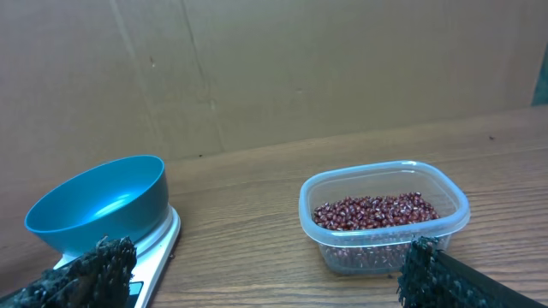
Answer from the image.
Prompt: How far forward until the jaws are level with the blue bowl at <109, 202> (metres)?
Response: 0.283 m more.

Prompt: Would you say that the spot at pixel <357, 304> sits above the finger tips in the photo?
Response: No.

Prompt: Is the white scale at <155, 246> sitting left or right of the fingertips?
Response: Pretty sure it's left.

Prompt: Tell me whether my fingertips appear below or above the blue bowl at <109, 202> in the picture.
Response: The fingertips appear below the blue bowl at <109, 202> in the picture.

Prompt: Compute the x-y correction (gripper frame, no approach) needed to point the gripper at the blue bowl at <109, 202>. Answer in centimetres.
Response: To center the blue bowl at <109, 202> on the tool axis, the gripper moves 25.3 cm to the left and 17.6 cm down.

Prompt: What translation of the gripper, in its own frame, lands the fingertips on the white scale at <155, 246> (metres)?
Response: Go 0.151 m to the left, 0.188 m down and 0.201 m forward.

